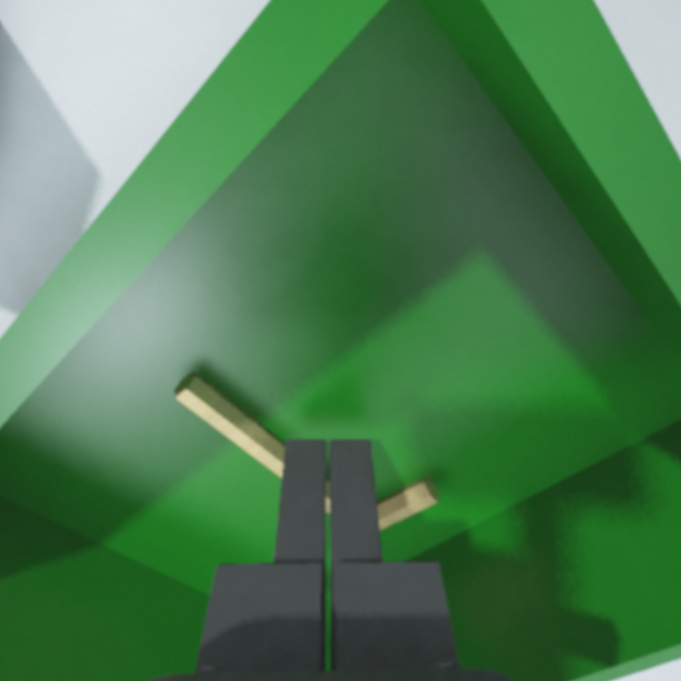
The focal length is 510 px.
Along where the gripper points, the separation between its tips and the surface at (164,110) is 0.3 inches.
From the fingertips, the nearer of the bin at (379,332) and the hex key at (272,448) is the hex key.
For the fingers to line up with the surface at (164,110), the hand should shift 1.2 inches left.
